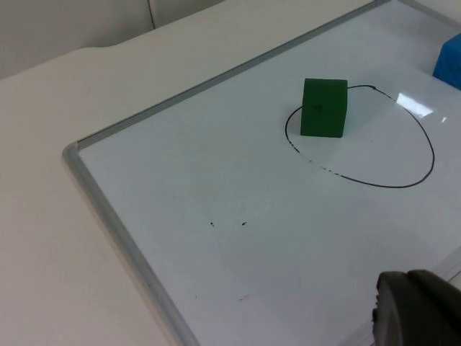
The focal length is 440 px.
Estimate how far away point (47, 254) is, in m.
0.452
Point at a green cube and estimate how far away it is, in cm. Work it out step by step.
Position in the image: (324, 108)
Edges: (323, 137), (325, 79)
Apparent size = √((325 - 323)² + (137 - 79)²) = 58 px
Actual size ≈ 6.8 cm
Depth = focal length · actual size / apparent size = 440 · 6.8 / 58 = 51.6 cm
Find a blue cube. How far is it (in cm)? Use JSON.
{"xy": [448, 61], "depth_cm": 56.8}
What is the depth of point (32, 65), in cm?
68.4
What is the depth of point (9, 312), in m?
0.413
